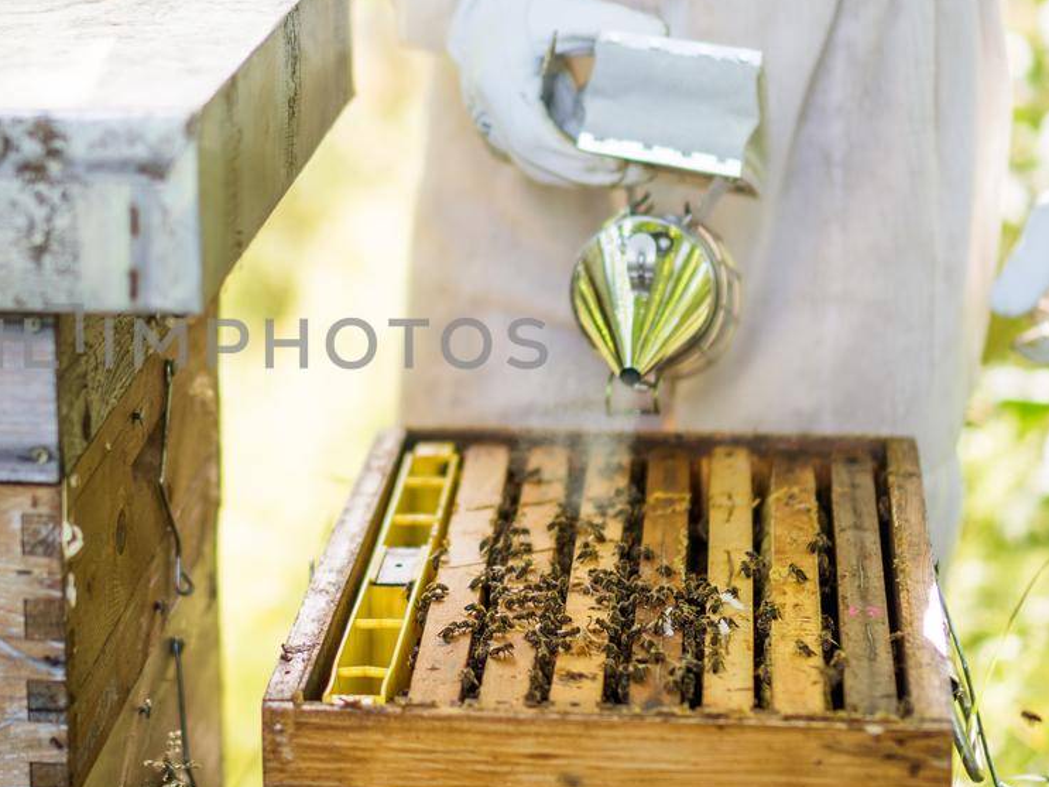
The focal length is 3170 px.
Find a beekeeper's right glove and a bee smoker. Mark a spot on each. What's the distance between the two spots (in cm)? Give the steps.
Beekeeper's right glove: pixel (517, 58), depth ~ 229.6 cm
Bee smoker: pixel (645, 246), depth ~ 228.4 cm
Offset across the image ~ 16.4 cm
Depth offset = 229.6 - 228.4 = 1.2 cm
Distance = sqrt(offset across the image**2 + depth offset**2) = sqrt(16.4**2 + 1.2**2) = 16.4 cm
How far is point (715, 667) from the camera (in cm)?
193.9
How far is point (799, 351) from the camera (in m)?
2.476
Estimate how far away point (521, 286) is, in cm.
254.0
